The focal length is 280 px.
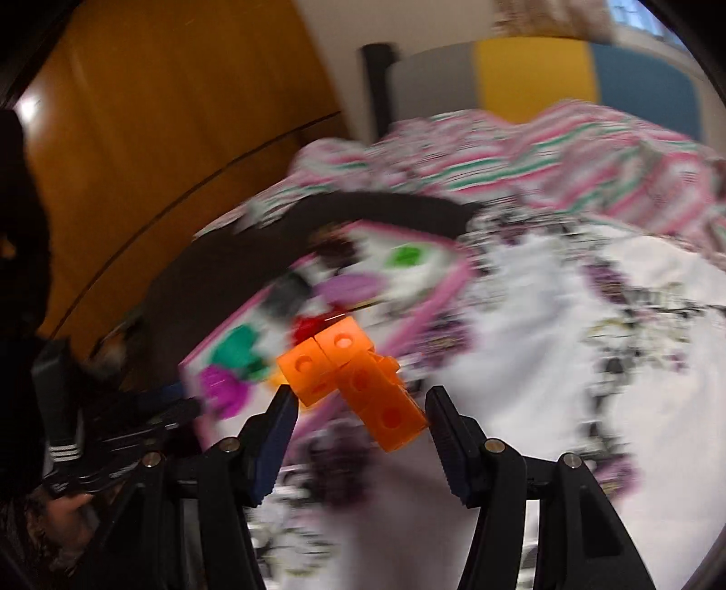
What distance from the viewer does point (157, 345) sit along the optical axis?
1.446 ft

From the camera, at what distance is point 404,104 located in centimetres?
83.4

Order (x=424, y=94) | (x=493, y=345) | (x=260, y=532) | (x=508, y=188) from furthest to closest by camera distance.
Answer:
(x=424, y=94) > (x=508, y=188) > (x=493, y=345) > (x=260, y=532)

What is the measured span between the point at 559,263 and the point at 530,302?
77 mm

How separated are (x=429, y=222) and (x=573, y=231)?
0.214 metres

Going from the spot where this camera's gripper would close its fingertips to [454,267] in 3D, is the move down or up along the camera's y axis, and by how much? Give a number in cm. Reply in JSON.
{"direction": "up", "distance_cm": 8.3}

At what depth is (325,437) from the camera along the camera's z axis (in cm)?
20.5

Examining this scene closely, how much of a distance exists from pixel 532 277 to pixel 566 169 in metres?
0.378

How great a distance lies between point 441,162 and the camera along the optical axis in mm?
571

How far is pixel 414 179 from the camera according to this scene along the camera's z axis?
628 millimetres

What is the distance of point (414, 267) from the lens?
0.808 ft

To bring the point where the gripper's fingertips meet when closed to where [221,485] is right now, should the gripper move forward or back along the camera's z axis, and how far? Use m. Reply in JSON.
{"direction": "back", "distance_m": 0.070}

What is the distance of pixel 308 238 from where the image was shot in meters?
0.487

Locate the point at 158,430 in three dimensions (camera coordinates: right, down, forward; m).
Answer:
(-0.159, 0.089, 0.162)

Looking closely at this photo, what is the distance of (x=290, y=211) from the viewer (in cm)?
64.2

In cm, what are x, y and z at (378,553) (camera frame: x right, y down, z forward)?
(1.1, 15.3, 13.2)

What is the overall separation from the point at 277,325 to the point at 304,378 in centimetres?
20.8

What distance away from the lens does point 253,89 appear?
0.868 metres

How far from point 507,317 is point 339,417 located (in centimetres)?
17.3

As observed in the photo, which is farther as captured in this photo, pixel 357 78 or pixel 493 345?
pixel 357 78

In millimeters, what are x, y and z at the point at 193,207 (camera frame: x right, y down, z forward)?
(-669, -442, 908)

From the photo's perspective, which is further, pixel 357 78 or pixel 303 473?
pixel 357 78

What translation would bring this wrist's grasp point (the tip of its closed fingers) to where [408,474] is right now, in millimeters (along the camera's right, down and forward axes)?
(31, 71, 38)

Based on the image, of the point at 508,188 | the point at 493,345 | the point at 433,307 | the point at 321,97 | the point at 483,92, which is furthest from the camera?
the point at 321,97

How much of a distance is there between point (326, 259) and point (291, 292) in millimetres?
70

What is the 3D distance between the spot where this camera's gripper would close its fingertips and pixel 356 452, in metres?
0.087

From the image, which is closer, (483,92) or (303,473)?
(303,473)
